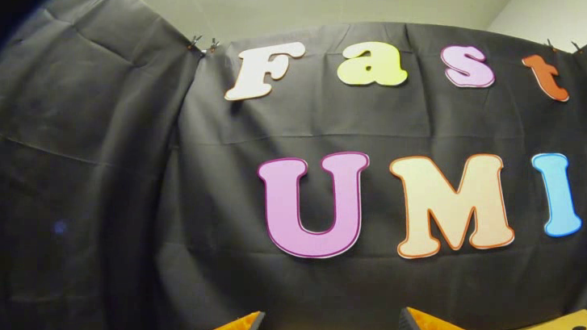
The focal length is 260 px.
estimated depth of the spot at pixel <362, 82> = 82 cm.
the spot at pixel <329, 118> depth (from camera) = 80 cm.
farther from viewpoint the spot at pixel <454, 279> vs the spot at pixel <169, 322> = The spot at pixel <169, 322>.
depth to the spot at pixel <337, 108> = 81 cm.
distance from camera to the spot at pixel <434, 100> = 73 cm.
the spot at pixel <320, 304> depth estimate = 63 cm.
